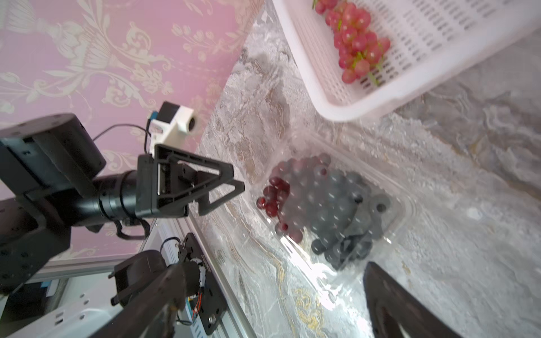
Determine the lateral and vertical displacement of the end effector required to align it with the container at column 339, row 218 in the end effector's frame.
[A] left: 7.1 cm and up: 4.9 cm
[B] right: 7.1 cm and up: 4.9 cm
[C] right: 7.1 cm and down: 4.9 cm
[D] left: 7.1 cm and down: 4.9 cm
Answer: [C] right: 7.1 cm and down: 4.9 cm
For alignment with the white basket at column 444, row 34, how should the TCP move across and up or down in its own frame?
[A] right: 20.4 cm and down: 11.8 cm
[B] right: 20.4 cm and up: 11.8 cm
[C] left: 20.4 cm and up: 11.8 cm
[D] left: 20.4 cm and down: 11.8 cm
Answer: [B] right: 20.4 cm and up: 11.8 cm
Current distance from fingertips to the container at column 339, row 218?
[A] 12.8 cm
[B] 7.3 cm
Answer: [A] 12.8 cm
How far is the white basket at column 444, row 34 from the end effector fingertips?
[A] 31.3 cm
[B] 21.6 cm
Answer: [A] 31.3 cm
